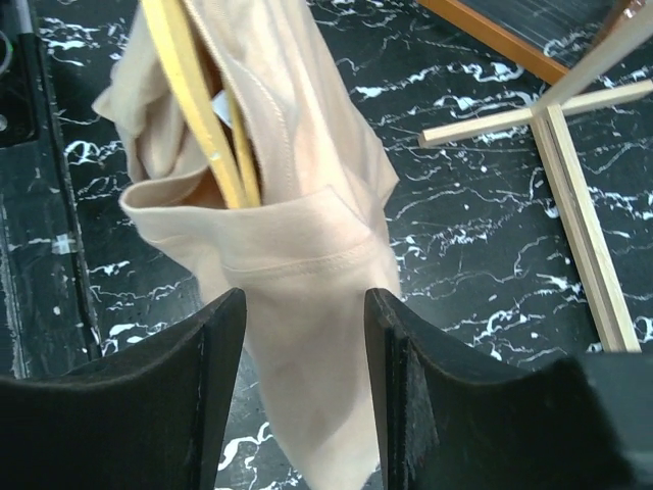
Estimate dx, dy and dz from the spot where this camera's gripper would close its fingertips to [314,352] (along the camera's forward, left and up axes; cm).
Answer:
(1.7, -0.3, -2.6)

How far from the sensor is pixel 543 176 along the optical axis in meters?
0.451

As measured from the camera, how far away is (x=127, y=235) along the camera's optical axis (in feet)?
1.398

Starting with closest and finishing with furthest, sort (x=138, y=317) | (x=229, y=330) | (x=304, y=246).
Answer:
(x=229, y=330)
(x=304, y=246)
(x=138, y=317)

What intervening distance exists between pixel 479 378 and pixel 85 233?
460mm

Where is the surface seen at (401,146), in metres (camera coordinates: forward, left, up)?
(0.449, -0.083, 0.114)

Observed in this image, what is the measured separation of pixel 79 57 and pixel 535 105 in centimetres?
50.8

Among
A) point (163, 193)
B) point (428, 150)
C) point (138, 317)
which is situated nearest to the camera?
point (163, 193)

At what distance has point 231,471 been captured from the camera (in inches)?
15.79

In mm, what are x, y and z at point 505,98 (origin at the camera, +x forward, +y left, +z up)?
(461, -206, 174)

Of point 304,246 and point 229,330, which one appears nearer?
point 229,330

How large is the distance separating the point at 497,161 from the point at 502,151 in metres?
0.014

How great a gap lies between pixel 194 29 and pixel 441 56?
40.1 centimetres

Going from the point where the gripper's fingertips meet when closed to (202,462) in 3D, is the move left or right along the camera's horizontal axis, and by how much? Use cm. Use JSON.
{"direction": "left", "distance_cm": 2.3}

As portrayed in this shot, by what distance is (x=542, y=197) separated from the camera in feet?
1.469

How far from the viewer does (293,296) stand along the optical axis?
15.5 cm

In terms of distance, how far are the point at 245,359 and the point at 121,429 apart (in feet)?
1.214

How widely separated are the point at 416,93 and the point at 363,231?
362mm

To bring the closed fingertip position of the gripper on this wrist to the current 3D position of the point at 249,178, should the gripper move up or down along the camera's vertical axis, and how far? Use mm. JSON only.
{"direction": "up", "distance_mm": 43}

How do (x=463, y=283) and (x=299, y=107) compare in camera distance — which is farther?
(x=463, y=283)

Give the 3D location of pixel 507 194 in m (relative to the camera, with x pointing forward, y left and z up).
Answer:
(0.447, -0.202, 0.061)

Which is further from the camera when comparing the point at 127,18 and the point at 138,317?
the point at 127,18

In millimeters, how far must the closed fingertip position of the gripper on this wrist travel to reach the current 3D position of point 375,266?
30

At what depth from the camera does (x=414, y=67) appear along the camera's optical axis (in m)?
0.461

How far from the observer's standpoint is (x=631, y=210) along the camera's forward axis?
1.477 ft

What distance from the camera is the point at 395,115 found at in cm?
45.3

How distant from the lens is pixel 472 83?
462 millimetres
